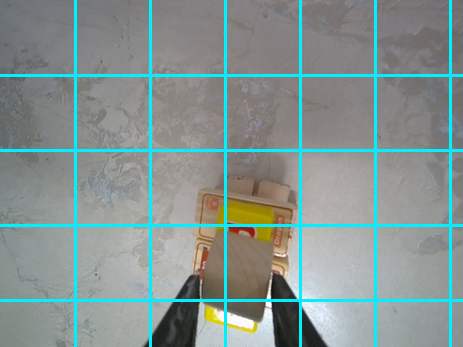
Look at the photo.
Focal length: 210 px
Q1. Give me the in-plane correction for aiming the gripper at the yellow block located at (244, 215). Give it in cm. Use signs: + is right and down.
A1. [0.6, -1.8]

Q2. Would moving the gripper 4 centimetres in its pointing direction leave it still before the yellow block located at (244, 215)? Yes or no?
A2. No

